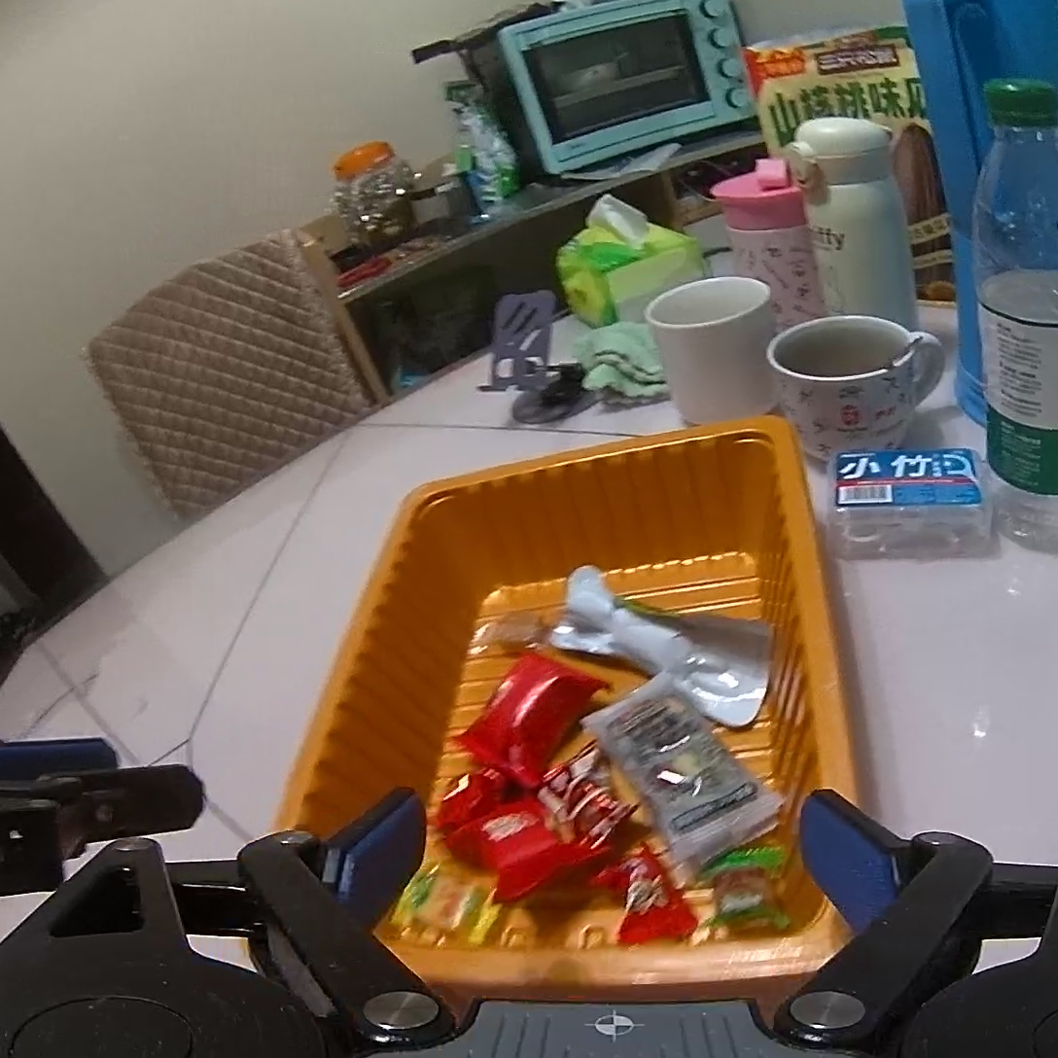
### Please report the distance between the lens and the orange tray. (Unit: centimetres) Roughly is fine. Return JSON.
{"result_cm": 39}

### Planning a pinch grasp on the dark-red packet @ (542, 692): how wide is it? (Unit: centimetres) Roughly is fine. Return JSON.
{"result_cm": 4}

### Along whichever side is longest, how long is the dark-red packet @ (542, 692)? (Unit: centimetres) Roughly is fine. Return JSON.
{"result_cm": 5}

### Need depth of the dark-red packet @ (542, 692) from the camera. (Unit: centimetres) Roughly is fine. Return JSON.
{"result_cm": 32}

